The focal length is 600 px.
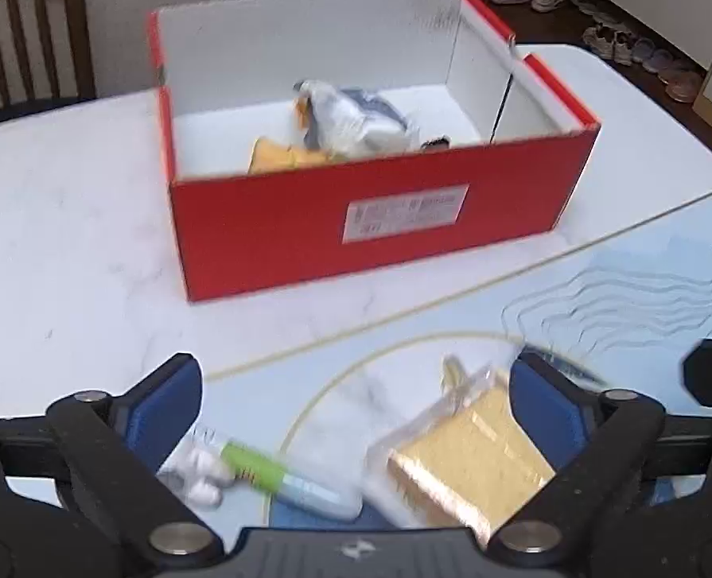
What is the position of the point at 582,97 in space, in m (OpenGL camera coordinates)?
(0.251, 0.206, -0.596)

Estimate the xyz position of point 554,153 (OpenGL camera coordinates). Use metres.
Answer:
(0.132, 0.088, -0.373)

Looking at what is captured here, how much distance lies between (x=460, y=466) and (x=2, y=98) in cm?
110.6

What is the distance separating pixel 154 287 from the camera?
392 mm

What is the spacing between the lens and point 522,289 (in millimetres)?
422

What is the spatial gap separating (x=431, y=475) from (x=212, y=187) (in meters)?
0.193

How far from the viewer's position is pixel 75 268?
0.393m

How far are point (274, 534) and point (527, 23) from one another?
8.705ft

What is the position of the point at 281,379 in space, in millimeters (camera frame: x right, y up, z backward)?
(-46, -56, -361)

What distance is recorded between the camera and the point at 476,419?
329 millimetres

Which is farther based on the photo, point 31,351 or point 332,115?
point 332,115

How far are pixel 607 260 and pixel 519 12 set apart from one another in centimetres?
234.3

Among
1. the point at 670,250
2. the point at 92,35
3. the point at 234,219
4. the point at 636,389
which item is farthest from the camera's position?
the point at 92,35

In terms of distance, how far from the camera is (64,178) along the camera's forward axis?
1.458 feet

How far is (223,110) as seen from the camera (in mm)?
510

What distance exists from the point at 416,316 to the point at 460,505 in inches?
5.57

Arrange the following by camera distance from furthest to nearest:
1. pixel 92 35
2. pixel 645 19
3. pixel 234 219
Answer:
pixel 645 19 → pixel 92 35 → pixel 234 219

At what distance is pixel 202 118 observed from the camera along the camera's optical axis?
501 mm

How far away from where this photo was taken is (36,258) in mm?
393

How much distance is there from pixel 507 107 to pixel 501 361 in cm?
21.9

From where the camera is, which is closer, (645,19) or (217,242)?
(217,242)

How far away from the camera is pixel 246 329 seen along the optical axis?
0.380 m
